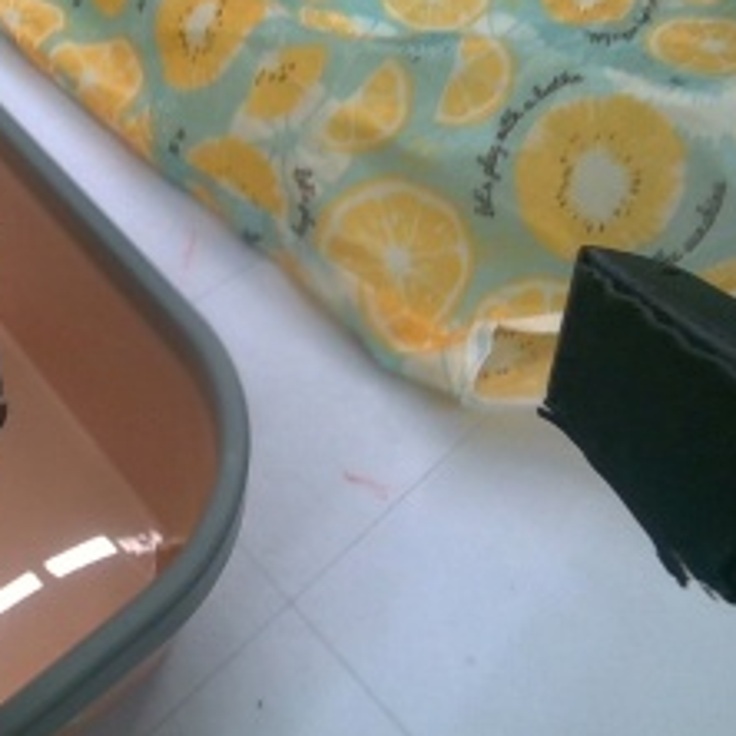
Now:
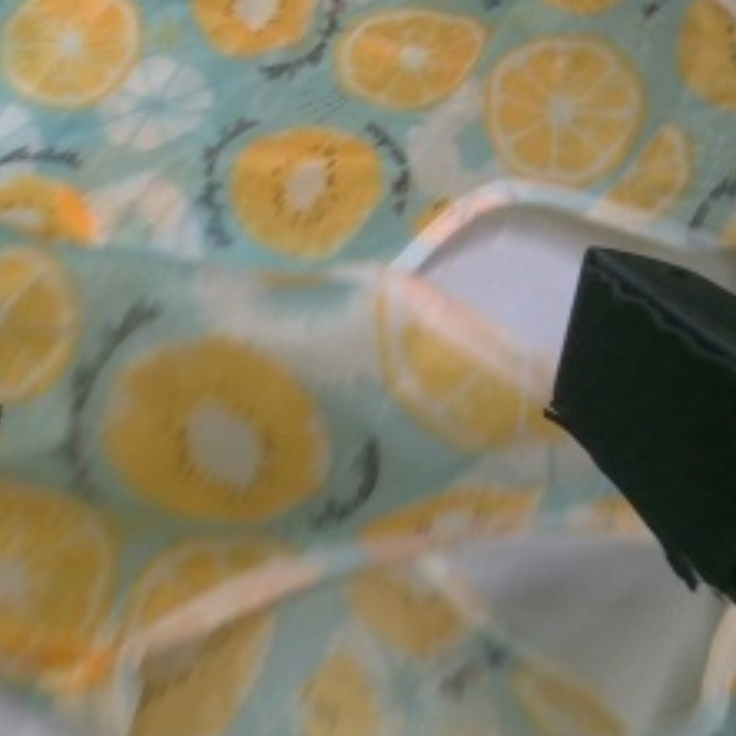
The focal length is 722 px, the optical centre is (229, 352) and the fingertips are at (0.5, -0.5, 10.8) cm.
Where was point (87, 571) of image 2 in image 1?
[448, 280]
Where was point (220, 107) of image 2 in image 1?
[551, 50]
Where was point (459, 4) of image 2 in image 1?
out of view
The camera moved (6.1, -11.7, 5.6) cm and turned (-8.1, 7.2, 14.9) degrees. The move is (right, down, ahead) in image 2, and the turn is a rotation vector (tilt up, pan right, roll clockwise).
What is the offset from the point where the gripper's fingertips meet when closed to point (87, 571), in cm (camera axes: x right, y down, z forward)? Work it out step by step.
Match in image 1: (448, 280)
Lens distortion: small
With the camera's turn undone = (448, 280) rotated by (8.1, -7.2, -14.9) degrees = (319, 136)
Disparity in y = 136 - 571 = -435 px
Pixels from centre = 136 - 352 = -216 px
Depth = (focal length · move down - pixels from centre · move ahead) / disparity = (722 · (-11.7) - (-216) · 5.6) / (-435) = (-8447.4 - (-1209.6)) / (-435) = -7237.8 / (-435) = 16.6 cm
Right of the camera = (x - centre x) · depth / focal length = (87 - 229) · 16.6 / 722 = -3.3 cm
Down from the camera = (y - centre y) · depth / focal length = (571 - 352) · 16.6 / 722 = 5.0 cm
From the fingertips = (right, down, depth) - fingertips = (-3.3, 5.0, 16.6) - (0.5, -0.5, 10.8) = (-3.8, 5.5, 5.8) cm
Would closing now pinch that exact spot? no
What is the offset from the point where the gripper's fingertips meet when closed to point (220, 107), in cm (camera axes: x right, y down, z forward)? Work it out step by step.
Match in image 1: (551, 50)
Lens distortion: small
With the camera's turn undone = (551, 50) rotated by (8.1, -7.2, -14.9) degrees = (366, -128)
Disparity in y = -128 - 107 = -235 px
Pixels from centre = -128 - 352 = -480 px
Depth = (focal length · move down - pixels from centre · move ahead) / disparity = (722 · (-11.7) - (-480) · 5.6) / (-235) = (-8447.4 - (-2688)) / (-235) = -5759.4 / (-235) = 24.5 cm
Right of the camera = (x - centre x) · depth / focal length = (220 - 229) · 24.5 / 722 = -0.3 cm
Down from the camera = (y - centre y) · depth / focal length = (107 - 352) · 24.5 / 722 = -8.3 cm
From the fingertips = (right, down, depth) - fingertips = (-0.3, -8.3, 24.5) - (0.5, -0.5, 10.8) = (-0.8, -7.8, 13.7) cm
Would closing now pinch that exact spot? no
